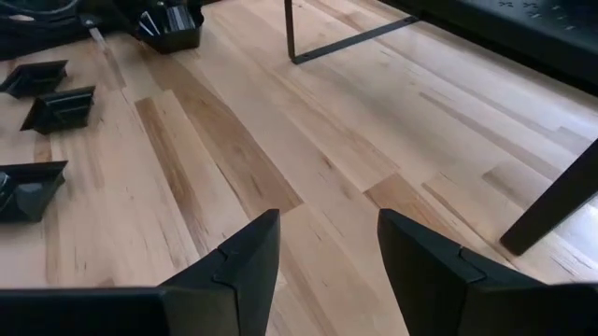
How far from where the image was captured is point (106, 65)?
0.407m

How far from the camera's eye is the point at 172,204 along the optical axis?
0.817 ft

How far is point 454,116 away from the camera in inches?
11.98

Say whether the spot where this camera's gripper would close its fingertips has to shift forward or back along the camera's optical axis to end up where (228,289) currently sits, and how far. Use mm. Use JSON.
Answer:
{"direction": "back", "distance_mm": 53}

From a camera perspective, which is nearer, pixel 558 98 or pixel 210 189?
pixel 210 189

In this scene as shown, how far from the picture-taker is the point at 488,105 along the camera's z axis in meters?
0.313

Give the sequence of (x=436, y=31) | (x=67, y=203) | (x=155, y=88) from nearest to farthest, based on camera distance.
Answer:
1. (x=67, y=203)
2. (x=155, y=88)
3. (x=436, y=31)

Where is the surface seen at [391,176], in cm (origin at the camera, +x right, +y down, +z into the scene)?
(7.1, 0.5, 25.7)

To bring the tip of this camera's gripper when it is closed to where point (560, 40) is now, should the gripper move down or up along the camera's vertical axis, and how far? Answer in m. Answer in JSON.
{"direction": "up", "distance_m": 0.075}

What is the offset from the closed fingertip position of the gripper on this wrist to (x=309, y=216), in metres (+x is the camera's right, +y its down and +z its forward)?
(-0.009, 0.016, 0.127)

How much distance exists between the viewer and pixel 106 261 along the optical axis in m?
0.219

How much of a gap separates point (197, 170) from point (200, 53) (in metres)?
0.220

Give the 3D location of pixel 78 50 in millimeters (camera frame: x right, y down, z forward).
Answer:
(-336, -177, 441)

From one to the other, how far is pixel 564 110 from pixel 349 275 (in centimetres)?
28.2

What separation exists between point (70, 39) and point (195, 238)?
1.431ft

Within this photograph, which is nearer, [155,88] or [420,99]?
[420,99]

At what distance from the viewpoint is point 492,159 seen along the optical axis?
0.265 metres

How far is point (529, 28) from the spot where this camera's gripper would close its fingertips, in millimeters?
127

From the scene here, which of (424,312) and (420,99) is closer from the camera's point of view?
(424,312)

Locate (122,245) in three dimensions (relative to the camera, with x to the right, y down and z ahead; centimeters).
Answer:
(-13.9, 5.6, 22.7)

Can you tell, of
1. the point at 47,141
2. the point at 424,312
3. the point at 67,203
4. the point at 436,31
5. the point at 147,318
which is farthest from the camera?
the point at 436,31

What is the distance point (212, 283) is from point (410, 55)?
0.396 metres

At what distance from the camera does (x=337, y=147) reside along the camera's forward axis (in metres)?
0.283

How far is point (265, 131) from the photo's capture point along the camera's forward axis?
11.95 inches

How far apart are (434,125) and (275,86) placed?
181 mm

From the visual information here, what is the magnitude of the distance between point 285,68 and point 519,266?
312 mm

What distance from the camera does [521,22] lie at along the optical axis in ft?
0.459
